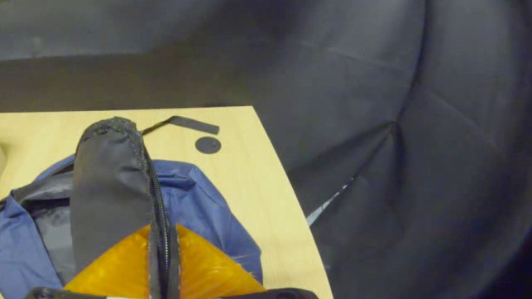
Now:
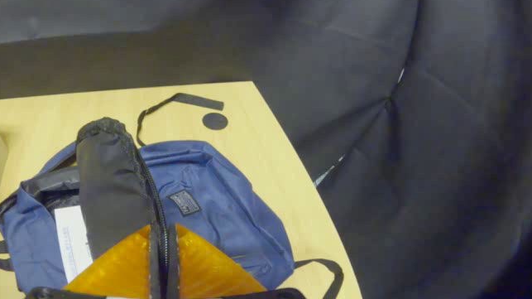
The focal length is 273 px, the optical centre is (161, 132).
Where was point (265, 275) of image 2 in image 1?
out of view
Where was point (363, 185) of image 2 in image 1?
[366, 214]
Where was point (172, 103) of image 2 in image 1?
[167, 126]
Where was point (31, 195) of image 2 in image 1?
[18, 203]
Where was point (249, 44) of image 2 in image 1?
[246, 67]
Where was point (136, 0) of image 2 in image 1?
[132, 22]
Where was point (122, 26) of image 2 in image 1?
[120, 47]
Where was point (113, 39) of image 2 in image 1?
[112, 60]
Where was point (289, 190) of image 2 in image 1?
[275, 217]
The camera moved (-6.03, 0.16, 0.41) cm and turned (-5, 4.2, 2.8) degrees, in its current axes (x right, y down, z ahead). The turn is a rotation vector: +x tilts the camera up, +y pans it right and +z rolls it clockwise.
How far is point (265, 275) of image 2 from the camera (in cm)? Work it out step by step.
Same point in image 1: out of view, so can't triangulate
Depth by eye ≈ 27.9 cm
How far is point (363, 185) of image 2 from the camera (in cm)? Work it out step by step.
Same point in image 1: (366, 214)
Lens distortion: too large to triangulate
Depth by eye ≈ 67.4 cm
